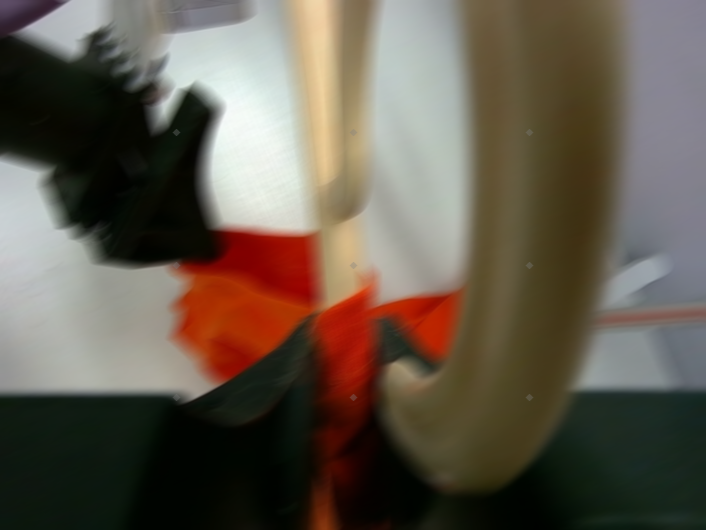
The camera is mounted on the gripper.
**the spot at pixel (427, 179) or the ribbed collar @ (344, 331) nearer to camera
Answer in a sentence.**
The ribbed collar @ (344, 331) is closer.

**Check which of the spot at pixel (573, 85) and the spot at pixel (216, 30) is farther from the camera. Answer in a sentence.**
The spot at pixel (216, 30) is deeper.

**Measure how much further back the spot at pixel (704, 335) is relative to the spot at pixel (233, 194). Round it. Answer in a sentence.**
The spot at pixel (704, 335) is 11 cm farther back.

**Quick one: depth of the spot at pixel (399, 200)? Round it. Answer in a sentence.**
I'd say 48 cm.

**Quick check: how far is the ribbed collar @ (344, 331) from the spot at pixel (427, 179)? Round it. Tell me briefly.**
Approximately 42 cm.

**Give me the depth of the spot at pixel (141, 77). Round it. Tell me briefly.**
Close to 20 cm.

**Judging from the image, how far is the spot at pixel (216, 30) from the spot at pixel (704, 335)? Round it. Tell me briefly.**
Best guess: 68 cm.

